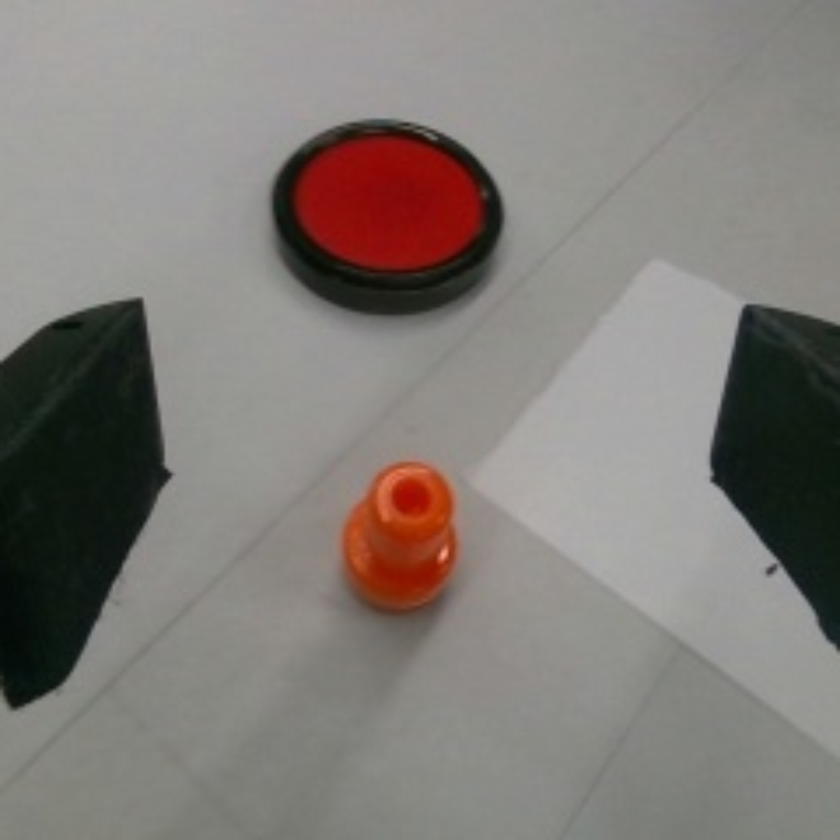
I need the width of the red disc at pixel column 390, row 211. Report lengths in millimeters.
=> 55
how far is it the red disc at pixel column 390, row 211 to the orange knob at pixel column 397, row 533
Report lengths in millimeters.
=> 111
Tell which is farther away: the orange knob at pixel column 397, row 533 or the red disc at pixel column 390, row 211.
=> red disc
